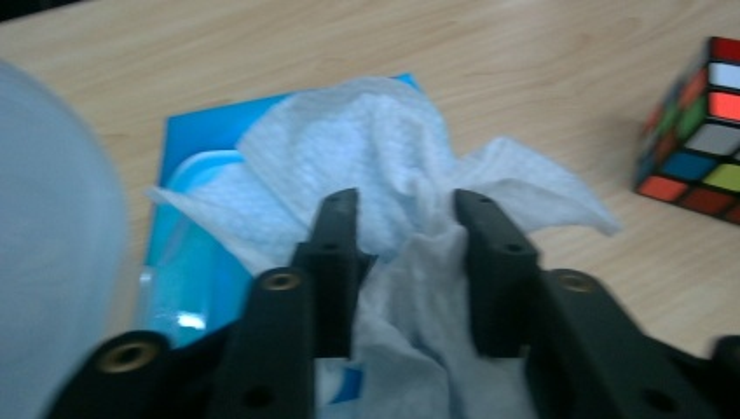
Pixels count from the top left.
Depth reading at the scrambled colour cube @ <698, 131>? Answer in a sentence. The camera's distance to the scrambled colour cube @ <698, 131> comes out to 15.6 centimetres.
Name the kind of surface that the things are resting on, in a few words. A light wood-grain surface
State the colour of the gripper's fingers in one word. Black
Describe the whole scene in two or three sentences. A black gripper is closing around a crumpled white wipe or tissue, which lies over a bright blue packet with a clear plastic lid. A scrambled puzzle cube sits at the right, and part of a pale, translucent rounded object shows at the left. Everything is on a light wood-grain surface, and the picture is slightly blurry.
